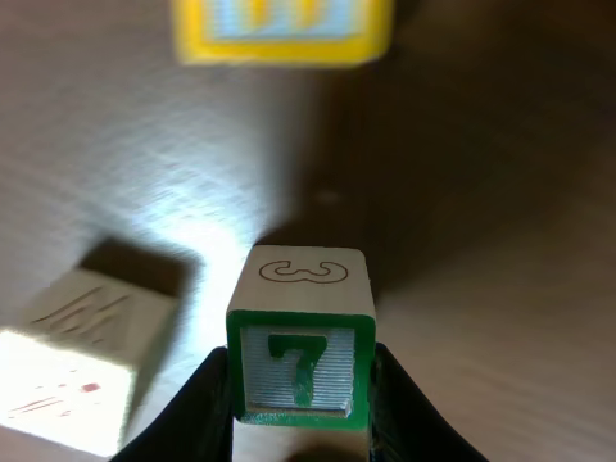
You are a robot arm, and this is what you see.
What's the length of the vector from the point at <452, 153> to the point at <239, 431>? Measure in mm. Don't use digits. One hundred six millimetres.
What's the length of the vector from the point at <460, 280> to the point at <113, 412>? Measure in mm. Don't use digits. Eighty-nine millimetres.
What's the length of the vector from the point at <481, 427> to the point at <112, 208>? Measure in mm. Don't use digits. One hundred twenty-four millimetres.
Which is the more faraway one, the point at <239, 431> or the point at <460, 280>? The point at <239, 431>.
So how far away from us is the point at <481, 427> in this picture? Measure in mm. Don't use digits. One hundred twenty-seven millimetres.
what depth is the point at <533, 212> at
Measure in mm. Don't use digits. One hundred one millimetres.
